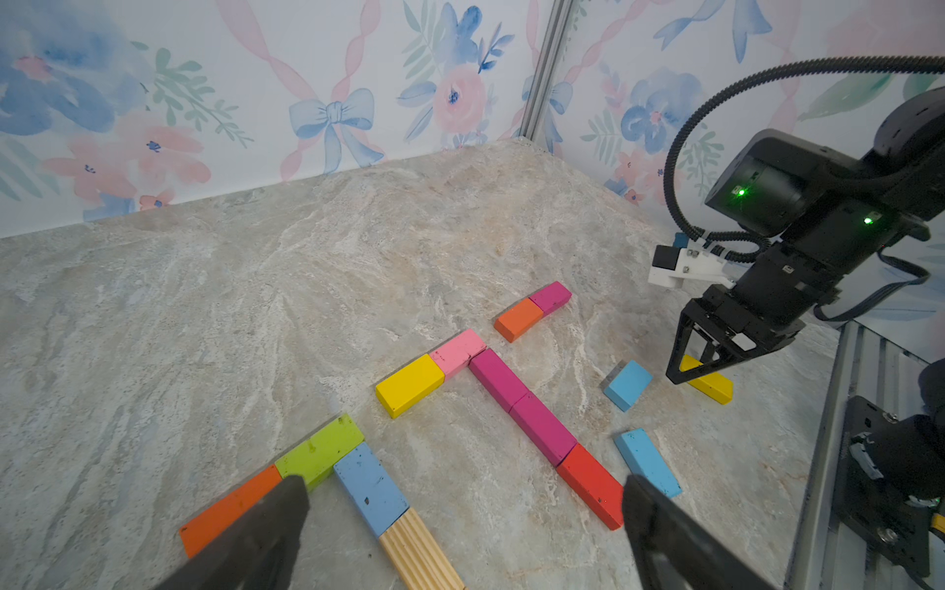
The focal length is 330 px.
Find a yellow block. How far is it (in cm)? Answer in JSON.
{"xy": [405, 388], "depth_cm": 30.8}
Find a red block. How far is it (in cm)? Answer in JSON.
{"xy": [582, 472], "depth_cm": 28.6}
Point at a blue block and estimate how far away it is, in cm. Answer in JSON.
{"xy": [375, 494], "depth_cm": 24.8}
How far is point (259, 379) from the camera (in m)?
0.30
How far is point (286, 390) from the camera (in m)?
0.30
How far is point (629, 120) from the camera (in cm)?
67.2
